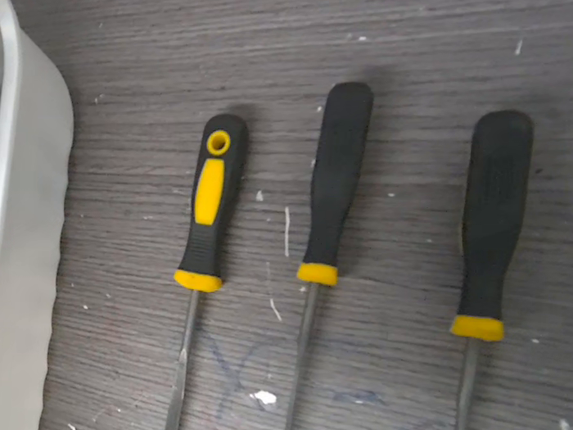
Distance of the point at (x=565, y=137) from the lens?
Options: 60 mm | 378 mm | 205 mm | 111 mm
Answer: 205 mm
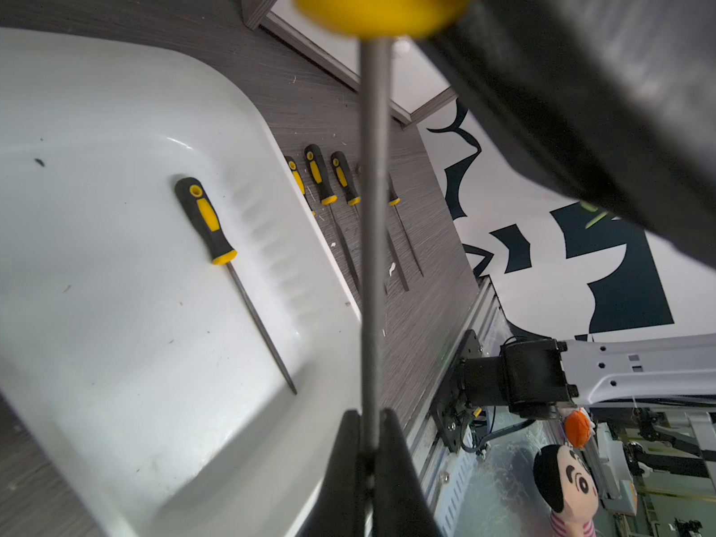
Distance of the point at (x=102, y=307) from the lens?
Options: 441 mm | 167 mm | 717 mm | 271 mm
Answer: 167 mm
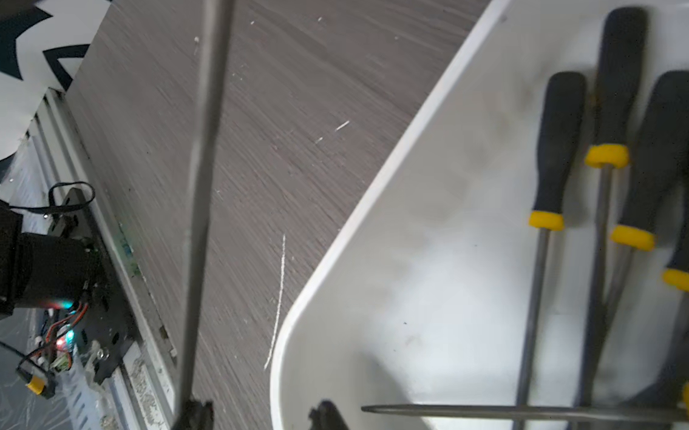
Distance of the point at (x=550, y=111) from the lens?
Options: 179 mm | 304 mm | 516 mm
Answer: 179 mm
